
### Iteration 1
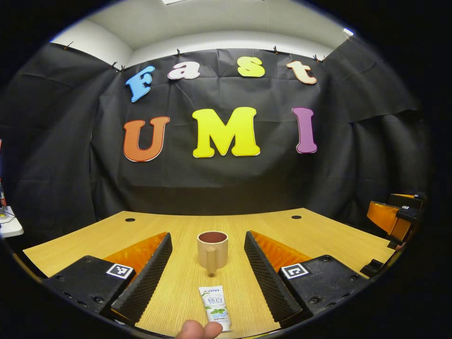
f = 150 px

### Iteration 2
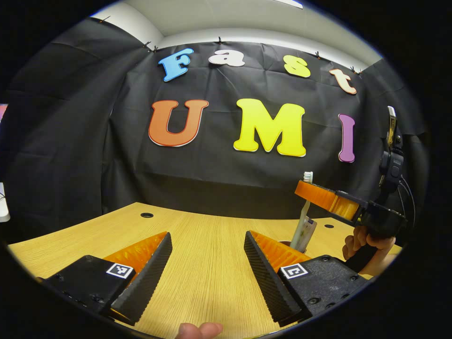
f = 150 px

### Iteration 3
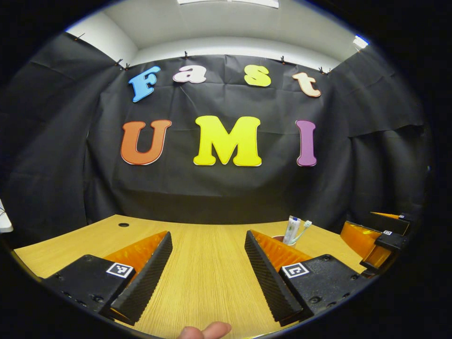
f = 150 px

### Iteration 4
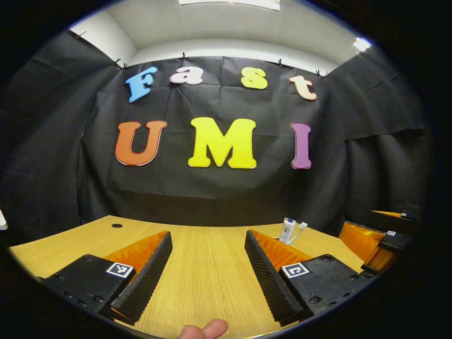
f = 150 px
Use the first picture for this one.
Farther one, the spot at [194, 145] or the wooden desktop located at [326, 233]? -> the spot at [194, 145]
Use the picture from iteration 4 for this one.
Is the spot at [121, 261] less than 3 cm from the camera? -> no
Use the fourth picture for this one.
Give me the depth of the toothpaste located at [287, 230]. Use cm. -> 32.7 cm, roughly.
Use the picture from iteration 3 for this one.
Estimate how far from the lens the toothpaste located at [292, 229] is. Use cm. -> Close to 32.4 cm.
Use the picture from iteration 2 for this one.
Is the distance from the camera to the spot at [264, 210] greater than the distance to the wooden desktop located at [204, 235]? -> yes
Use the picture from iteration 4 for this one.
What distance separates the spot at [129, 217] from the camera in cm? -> Around 58.6 cm.
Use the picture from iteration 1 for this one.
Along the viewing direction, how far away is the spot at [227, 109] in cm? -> Maybe 70.0 cm.
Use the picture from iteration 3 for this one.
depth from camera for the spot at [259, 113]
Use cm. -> Its depth is about 71.4 cm.
